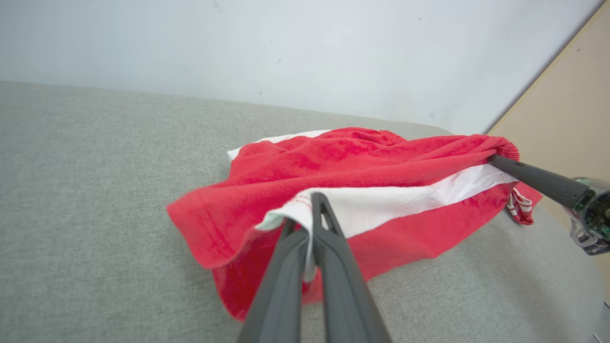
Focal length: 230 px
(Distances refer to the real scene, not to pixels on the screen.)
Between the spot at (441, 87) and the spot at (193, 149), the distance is 94 centimeters.
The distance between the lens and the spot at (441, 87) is 87 centimeters.
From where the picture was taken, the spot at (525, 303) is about 22 centimeters away.
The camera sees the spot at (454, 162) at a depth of 20 centimeters.
